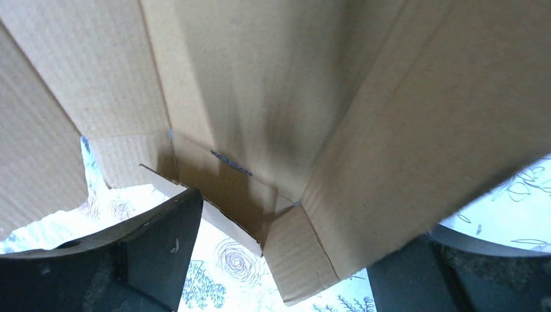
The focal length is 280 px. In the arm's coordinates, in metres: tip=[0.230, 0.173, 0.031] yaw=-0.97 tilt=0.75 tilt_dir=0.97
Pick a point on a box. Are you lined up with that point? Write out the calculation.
Box: pixel (299, 145)
Spot straight below the gripper: (282, 188)
Offset right in the picture ≈ 0.015 m
Offset up in the picture ≈ 0.027 m
Picture right, in the arm's axes = (cos(yaw), sin(yaw)) = (cos(-0.97), sin(-0.97)) = (0.565, -0.825)
Picture up, in the arm's axes = (-sin(yaw), cos(yaw)) = (0.825, 0.565)
Move = offset right · picture right + offset up · picture up = 0.015 · (0.565, -0.825) + 0.027 · (0.825, 0.565) = (0.031, 0.003) m
Goal = tip + move = (0.230, 0.173) + (0.031, 0.003) = (0.261, 0.176) m
Length of the move = √(0.031² + 0.003²) = 0.031 m
Lined up (within 0.02 m)? 0.031 ≥ 0.02, so no
